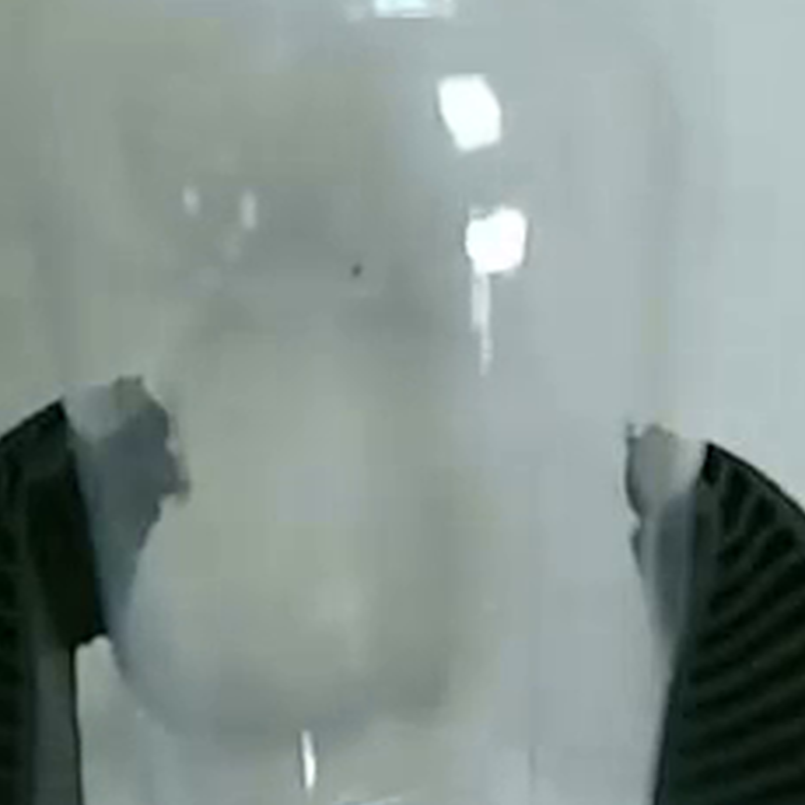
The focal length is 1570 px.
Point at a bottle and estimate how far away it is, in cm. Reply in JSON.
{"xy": [362, 264], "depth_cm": 14.1}
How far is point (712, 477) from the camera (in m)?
0.126
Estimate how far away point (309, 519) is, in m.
0.148
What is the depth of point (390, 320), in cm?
14.3
